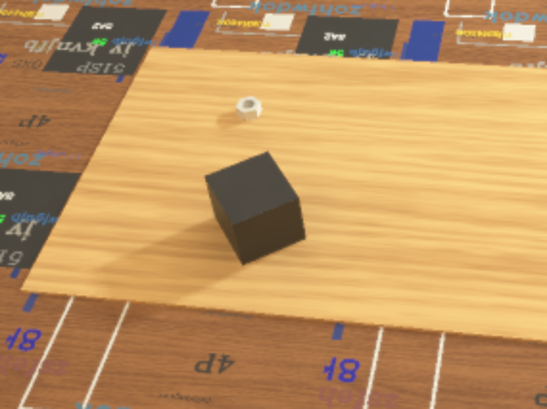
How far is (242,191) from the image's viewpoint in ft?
2.201

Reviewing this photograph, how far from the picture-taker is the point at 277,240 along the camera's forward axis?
67.7cm

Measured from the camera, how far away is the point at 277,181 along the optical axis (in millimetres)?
673

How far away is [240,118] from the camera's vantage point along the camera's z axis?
78.0 centimetres

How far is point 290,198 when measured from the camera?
0.660m

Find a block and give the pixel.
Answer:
(256, 208)
